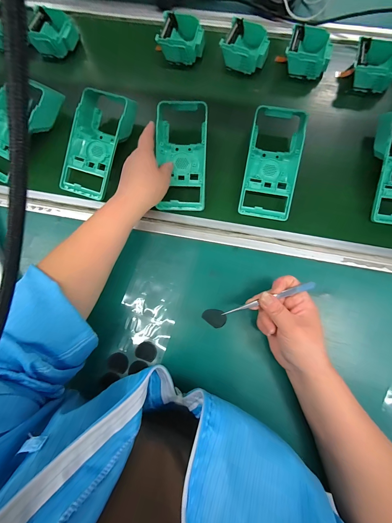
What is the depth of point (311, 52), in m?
0.423
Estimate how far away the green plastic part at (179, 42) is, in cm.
45.6
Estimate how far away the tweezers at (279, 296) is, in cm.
30.4
